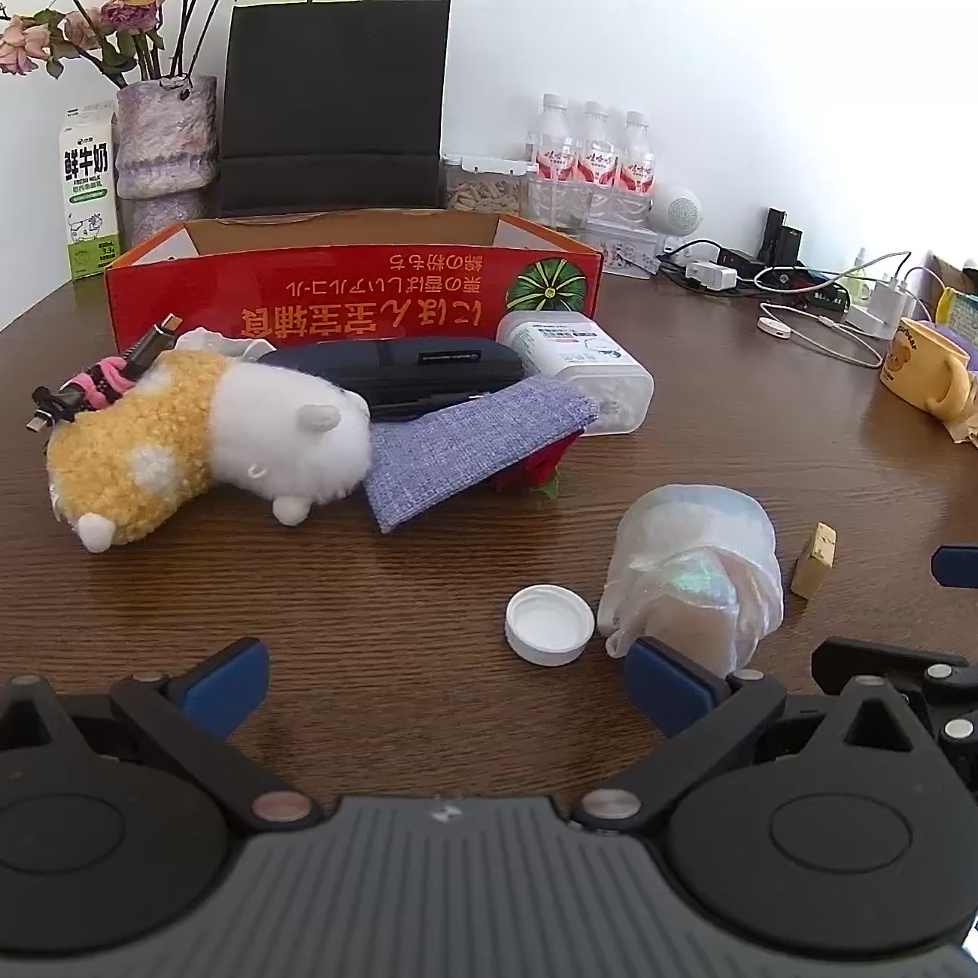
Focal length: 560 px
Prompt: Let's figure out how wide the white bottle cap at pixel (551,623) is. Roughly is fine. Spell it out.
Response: Thirty millimetres

